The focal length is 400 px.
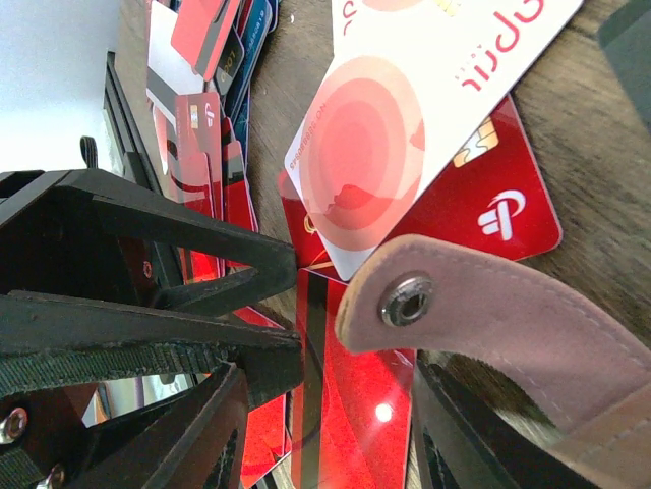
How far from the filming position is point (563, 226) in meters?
0.071

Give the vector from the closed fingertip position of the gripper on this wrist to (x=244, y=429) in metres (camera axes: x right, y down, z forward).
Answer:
(-0.021, 0.012, 0.003)

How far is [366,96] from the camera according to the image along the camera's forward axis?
10.8 centimetres

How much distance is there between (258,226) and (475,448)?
12.4cm

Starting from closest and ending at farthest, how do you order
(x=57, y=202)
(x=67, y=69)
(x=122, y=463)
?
(x=122, y=463)
(x=57, y=202)
(x=67, y=69)

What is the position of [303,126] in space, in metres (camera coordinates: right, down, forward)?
(-0.007, -0.039, 0.133)

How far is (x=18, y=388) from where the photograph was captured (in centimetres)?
7.6

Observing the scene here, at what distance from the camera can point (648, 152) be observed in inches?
2.40

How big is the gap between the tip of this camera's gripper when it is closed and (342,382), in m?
0.030

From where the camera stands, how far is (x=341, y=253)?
4.71 inches

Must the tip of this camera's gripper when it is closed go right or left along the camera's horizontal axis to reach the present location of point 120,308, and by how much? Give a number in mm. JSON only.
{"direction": "left", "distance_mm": 47}

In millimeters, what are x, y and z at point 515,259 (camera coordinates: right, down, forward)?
(38, 3, 78)

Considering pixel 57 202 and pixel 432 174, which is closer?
pixel 432 174

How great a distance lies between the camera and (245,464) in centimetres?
18.0

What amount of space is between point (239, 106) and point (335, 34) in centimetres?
6.7

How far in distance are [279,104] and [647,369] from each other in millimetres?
133

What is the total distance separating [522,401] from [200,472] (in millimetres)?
63

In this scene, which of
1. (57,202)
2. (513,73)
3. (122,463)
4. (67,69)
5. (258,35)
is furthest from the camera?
(67,69)

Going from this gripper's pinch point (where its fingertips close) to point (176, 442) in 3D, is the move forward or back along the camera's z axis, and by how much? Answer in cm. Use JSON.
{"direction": "back", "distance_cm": 3.5}

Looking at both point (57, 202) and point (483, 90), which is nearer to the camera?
point (483, 90)

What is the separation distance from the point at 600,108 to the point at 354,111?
62 mm

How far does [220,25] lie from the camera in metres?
0.161

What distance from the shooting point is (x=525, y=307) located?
0.207 feet

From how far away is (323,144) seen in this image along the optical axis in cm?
12.4

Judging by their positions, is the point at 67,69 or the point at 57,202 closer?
the point at 57,202

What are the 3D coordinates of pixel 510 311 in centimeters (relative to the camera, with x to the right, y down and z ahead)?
(3.0, 1.1, 6.3)
